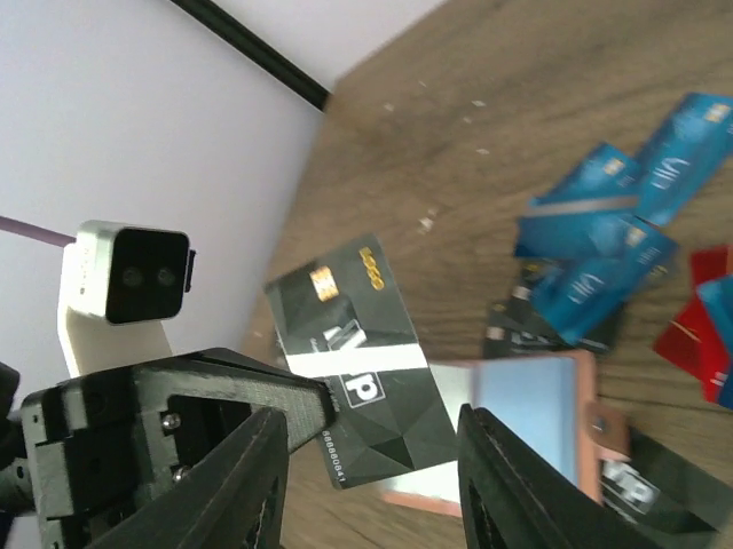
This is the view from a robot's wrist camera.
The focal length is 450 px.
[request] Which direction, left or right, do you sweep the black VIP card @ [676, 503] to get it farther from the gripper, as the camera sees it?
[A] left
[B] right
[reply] B
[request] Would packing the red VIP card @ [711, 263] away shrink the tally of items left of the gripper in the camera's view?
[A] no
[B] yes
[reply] A
